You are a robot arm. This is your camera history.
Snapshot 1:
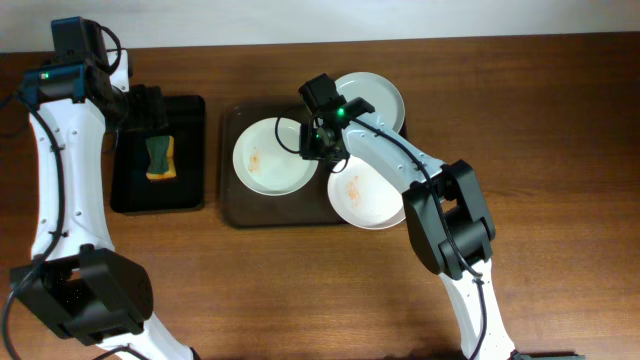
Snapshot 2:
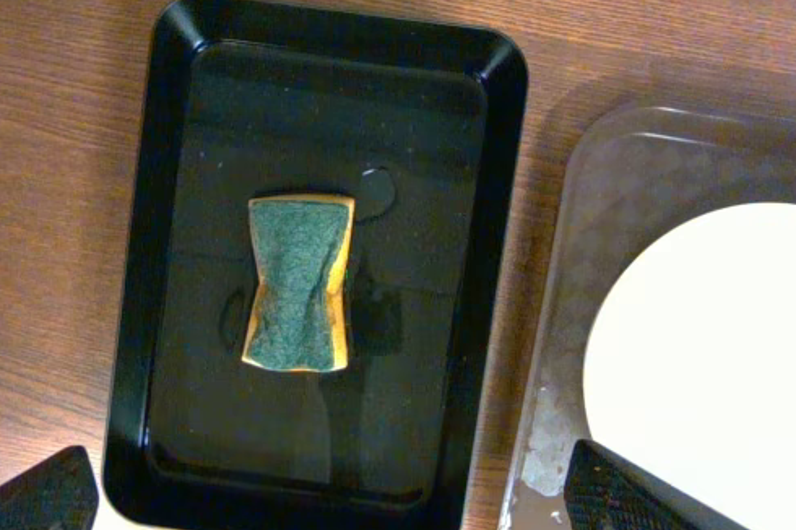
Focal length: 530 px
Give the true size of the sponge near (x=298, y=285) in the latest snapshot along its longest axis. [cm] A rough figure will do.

Around 9 cm.

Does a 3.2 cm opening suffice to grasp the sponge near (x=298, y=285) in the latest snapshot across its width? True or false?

False.

